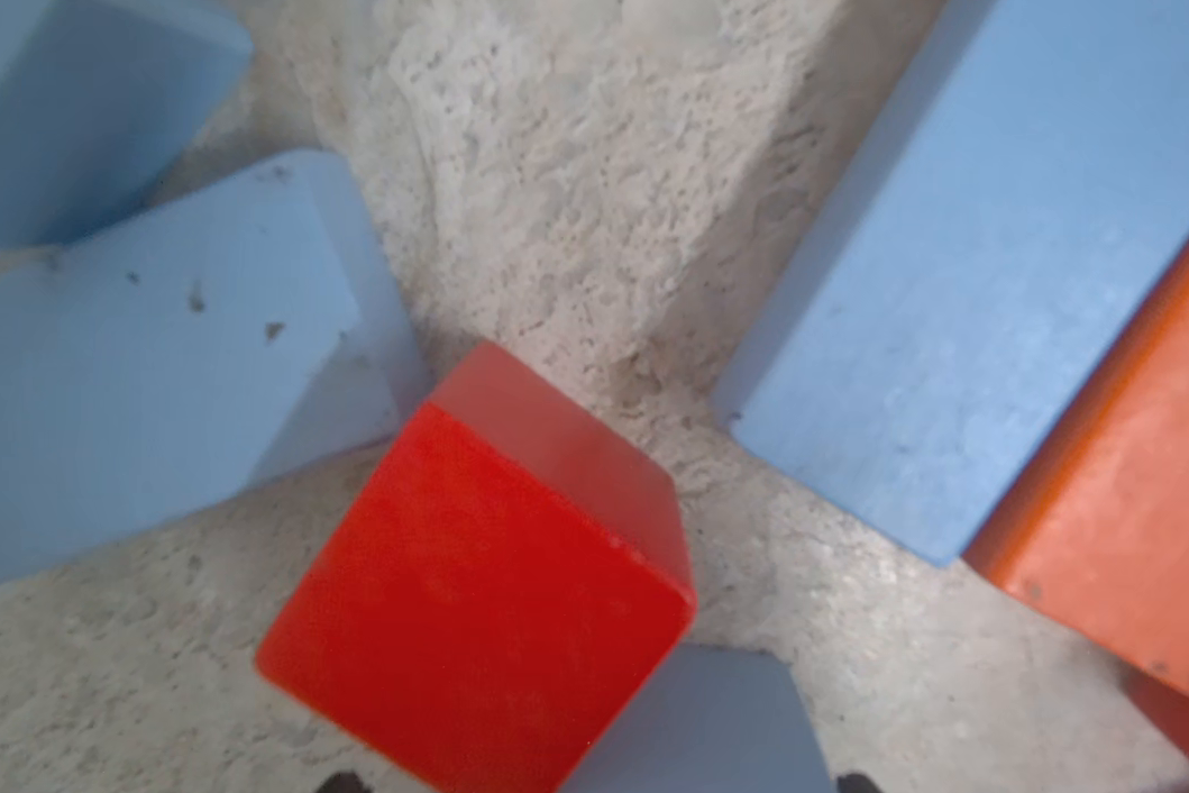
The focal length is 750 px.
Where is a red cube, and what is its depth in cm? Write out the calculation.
Location: (487, 589)
Edge pixels: (360, 496), (634, 694)
Size in the image = √((634 − 360)² + (694 − 496)²) = 338 px
True size ≈ 2.8 cm
Depth = focal length × true size / size in the image = 750 × 2.8 / 338 = 6.2 cm
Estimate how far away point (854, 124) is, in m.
0.082
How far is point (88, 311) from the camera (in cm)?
7.4
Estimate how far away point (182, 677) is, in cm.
9.7
